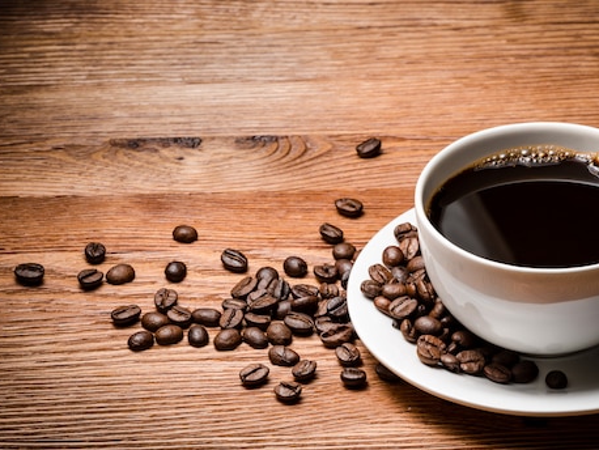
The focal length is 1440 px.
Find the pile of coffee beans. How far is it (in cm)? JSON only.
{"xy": [436, 322], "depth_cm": 54.8}
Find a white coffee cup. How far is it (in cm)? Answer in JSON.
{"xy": [556, 291], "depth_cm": 49.8}
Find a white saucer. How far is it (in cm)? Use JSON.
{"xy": [591, 366], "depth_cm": 53.2}
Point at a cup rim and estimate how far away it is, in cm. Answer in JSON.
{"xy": [544, 127], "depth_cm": 56.6}
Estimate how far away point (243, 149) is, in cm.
71.5
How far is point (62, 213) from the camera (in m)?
0.671
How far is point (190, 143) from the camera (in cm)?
72.0
